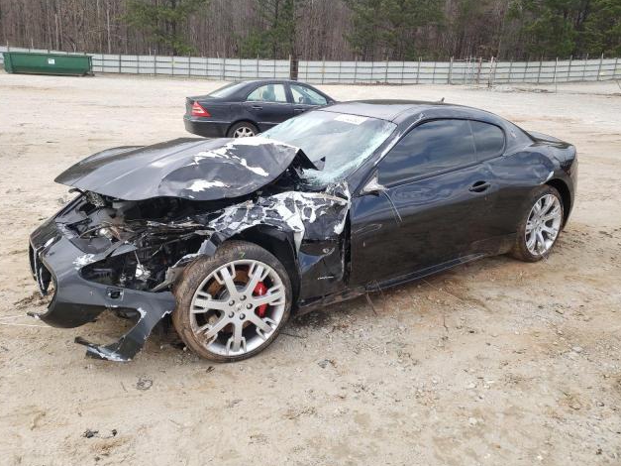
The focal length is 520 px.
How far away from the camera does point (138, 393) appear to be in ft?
9.18

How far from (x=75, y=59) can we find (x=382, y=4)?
30627 mm

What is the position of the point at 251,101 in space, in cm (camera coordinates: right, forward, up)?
(-114, 993, 251)

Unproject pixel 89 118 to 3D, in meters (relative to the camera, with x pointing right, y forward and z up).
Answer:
(-5.71, 13.43, 2.96)

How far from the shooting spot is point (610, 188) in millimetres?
7757

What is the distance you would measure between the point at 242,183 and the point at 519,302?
2377 millimetres

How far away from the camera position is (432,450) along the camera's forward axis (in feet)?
8.10

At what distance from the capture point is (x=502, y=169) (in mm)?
4251

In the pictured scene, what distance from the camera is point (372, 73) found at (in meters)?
38.5

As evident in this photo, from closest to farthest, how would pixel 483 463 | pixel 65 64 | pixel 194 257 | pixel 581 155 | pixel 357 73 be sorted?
pixel 483 463
pixel 194 257
pixel 581 155
pixel 65 64
pixel 357 73

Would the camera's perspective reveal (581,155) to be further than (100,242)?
Yes

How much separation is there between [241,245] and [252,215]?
0.19m

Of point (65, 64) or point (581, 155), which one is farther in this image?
point (65, 64)

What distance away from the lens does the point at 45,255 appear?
3040 millimetres

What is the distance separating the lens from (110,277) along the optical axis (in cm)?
292

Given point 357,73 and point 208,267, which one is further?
point 357,73

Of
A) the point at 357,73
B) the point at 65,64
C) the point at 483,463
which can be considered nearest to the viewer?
the point at 483,463

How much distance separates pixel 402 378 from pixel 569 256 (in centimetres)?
286

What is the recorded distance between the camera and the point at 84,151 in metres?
9.31

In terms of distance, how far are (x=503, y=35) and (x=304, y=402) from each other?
2465 inches

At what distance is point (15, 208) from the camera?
579cm

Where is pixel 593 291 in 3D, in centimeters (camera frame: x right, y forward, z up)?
(232, 426, -48)

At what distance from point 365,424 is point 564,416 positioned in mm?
1057
